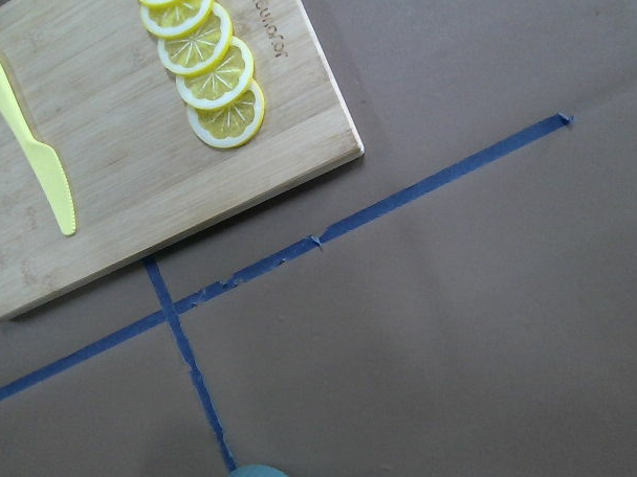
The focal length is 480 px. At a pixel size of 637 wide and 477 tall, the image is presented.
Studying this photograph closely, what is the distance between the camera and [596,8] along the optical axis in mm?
319

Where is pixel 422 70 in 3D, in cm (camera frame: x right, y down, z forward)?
(7.4, -11.9, 34.3)

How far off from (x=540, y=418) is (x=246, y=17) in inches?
13.60

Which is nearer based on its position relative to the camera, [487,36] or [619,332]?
[619,332]

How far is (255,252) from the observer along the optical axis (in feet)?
1.191

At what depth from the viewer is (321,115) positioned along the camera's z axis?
339 mm

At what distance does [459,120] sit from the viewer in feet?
1.102

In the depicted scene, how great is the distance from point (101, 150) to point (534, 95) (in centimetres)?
31.9

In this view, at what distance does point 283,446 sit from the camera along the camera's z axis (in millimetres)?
353

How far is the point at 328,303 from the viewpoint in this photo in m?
0.350

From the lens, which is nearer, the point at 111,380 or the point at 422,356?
the point at 422,356

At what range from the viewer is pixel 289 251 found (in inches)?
14.07

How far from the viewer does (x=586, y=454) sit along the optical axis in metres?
0.309

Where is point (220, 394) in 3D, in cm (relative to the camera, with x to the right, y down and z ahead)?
(-7.4, 11.8, 36.5)

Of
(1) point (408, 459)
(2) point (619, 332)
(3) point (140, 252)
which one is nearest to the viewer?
(2) point (619, 332)

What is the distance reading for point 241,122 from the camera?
348 mm

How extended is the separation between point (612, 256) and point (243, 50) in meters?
0.287

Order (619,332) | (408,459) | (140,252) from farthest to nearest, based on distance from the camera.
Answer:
1. (140,252)
2. (408,459)
3. (619,332)

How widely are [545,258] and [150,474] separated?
0.332m

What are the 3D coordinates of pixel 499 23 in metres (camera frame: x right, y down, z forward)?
(0.125, -0.149, 0.333)

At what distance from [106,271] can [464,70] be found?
30.5cm

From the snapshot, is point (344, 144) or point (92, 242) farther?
point (92, 242)

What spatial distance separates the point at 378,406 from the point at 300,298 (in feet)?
0.308
